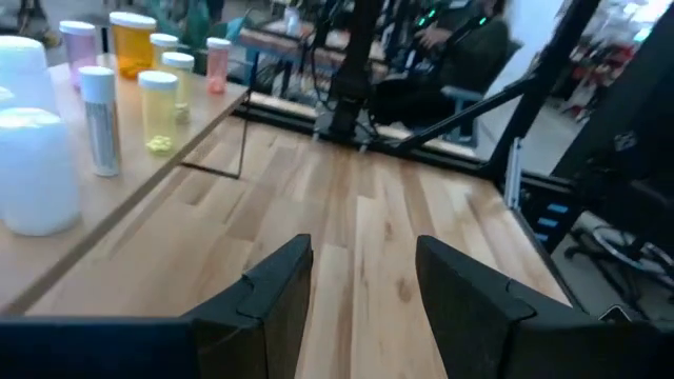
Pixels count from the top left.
### To be at the white cap at pixel (124,19), must the yellow bottle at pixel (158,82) go farther from the camera or closer to it?
Farther.

### In the camera image, is the yellow bottle up or down from the white cap at pixel (124,19)?
Down.

### Is it left or right that the yellow bottle needs to move in order to be horizontally centred in the image?
Right.

